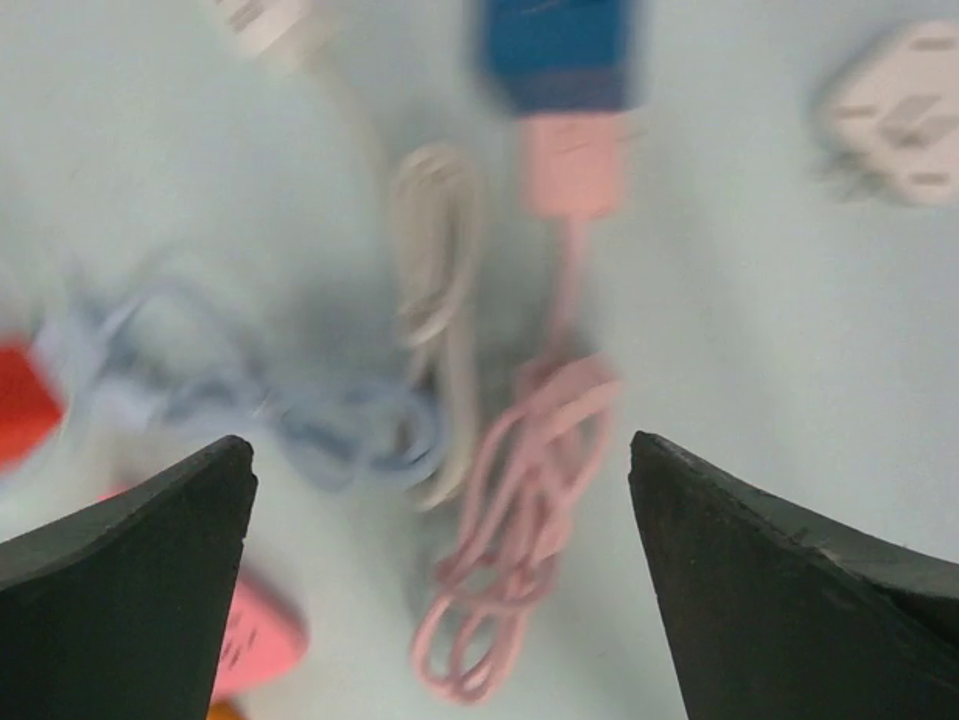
If a detector's box slid from the plug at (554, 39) onto the pink triangular power strip at (266, 643) by mistake, did it slide left or right?
Answer:
left
A robot ignoring depth compares the image sizes of the plug and the pink triangular power strip at (266, 643). Would it overestimate or underestimate the true size of the plug relative to the pink triangular power strip at (266, 643)?
Answer:
overestimate
If a waterline drawn on the image rose steadily from its bottom edge, which of the orange socket block at (2, 414) or the plug would it reach last?
Answer:
the plug
From the middle of the image, which direction, right or left, should a sideways sweep go so that it meets the pink triangular power strip at (266, 643) on its way to the border?
Answer:
left
Which of the orange socket block at (2, 414) or the plug could a straight wire from the camera reach only using the longer length?
Answer:
the orange socket block
Would a coin placed midway between the orange socket block at (2, 414) and the white power strip at (936, 112) be on the right of the white power strip at (936, 112) in the photo?
Answer:
no
